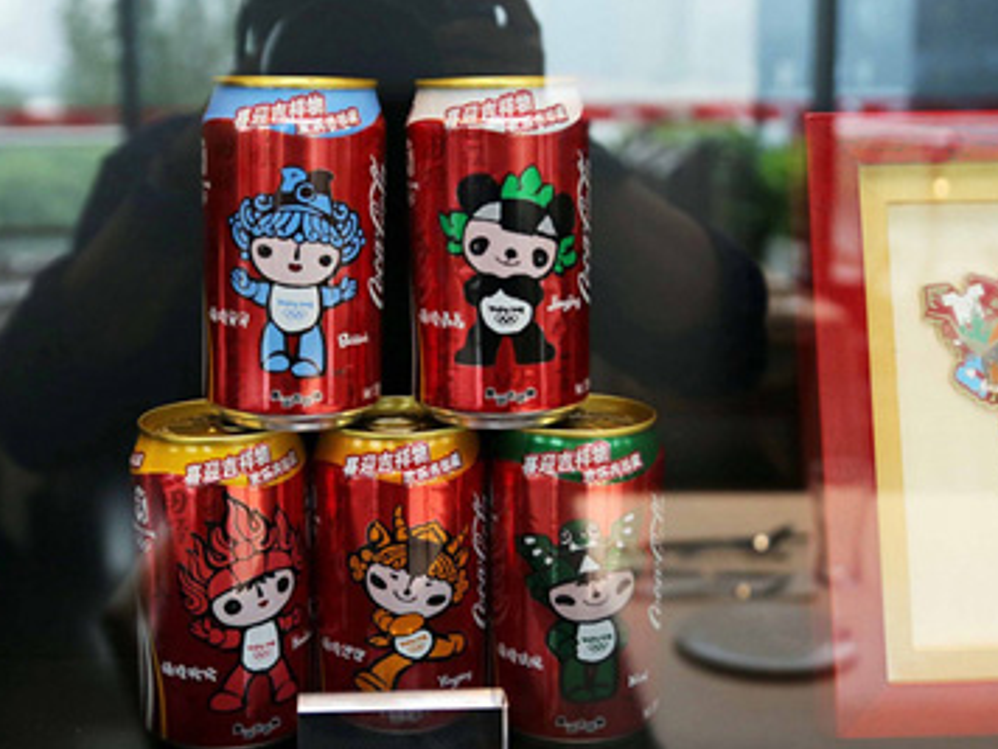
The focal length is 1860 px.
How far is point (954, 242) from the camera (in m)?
0.700
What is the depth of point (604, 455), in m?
0.655
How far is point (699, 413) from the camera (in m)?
0.787
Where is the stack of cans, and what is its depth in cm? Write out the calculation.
Pixel: (396, 478)
Edge pixels: (396, 725), (424, 85)
Apparent size = sqrt((424 - 396)^2 + (725 - 85)^2) = 641 px
True size: about 22.5 cm
Depth = focal length * true size / apparent size = 1860 * 22.5 / 641 = 65.3 cm
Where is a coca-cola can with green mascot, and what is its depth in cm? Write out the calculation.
Pixel: (578, 573)
Edge pixels: (573, 741), (592, 396)
Apparent size = sqrt((592 - 573)^2 + (741 - 396)^2) = 346 px
True size: about 12.3 cm
Depth = focal length * true size / apparent size = 1860 * 12.3 / 346 = 66.1 cm
